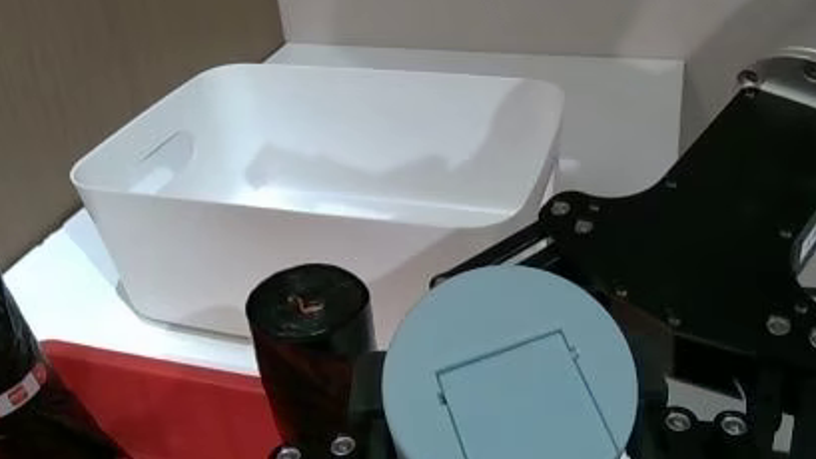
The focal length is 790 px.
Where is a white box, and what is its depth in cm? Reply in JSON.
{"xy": [266, 168], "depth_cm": 66.5}
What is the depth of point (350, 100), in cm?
62.9
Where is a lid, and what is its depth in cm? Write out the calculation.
Position in the image: (511, 376)
Edge pixels: (384, 403), (635, 403)
Apparent span = 635 − 384 = 251 px
Real span ≈ 5.0 cm
Distance = focal length × real span ÷ apparent span = 790 × 5.0 ÷ 251 = 15.7 cm
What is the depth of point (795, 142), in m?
0.24
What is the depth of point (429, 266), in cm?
43.6
